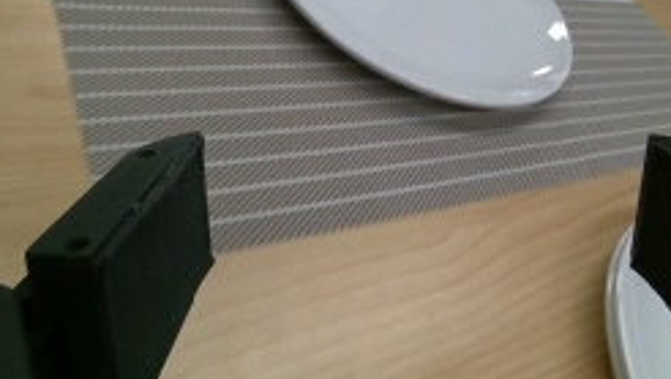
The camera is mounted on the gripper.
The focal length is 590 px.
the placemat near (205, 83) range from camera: 0.257 m
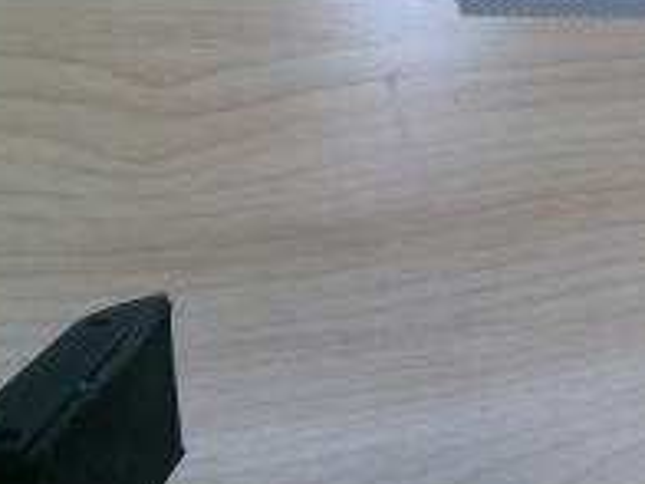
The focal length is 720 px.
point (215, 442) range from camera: 0.129 m
